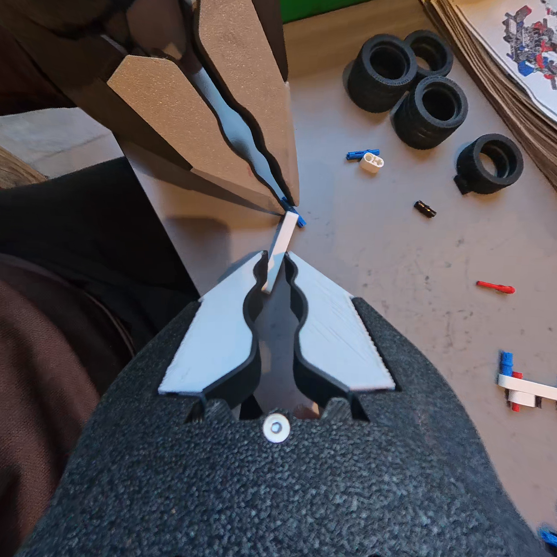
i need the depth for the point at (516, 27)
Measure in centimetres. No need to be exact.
19 cm
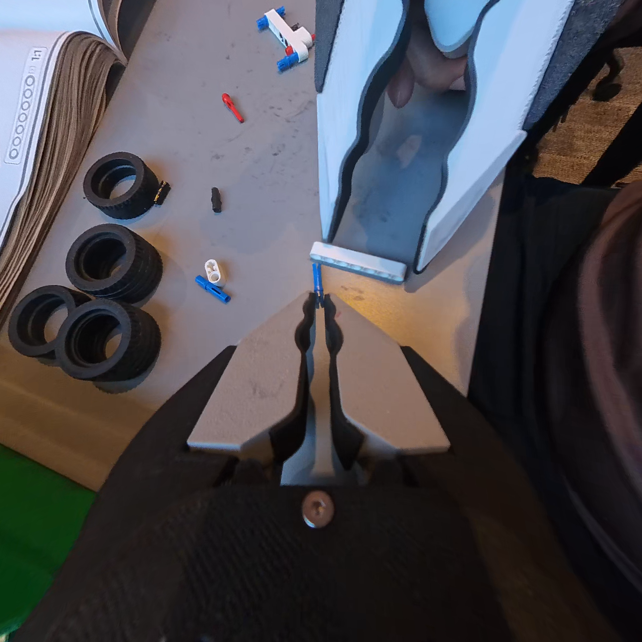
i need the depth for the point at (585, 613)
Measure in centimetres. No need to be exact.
4 cm
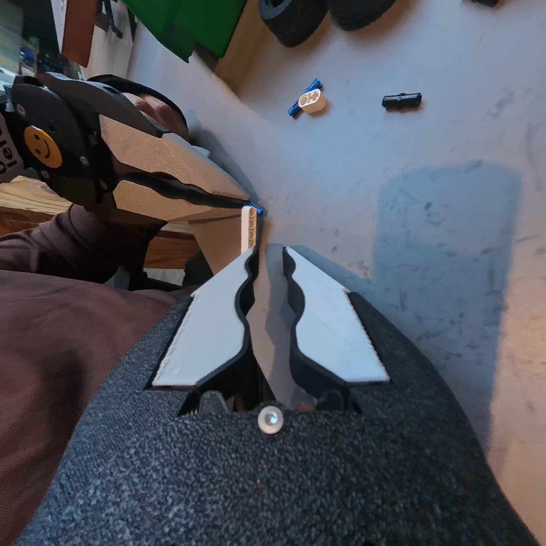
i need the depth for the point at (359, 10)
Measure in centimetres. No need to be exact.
11 cm
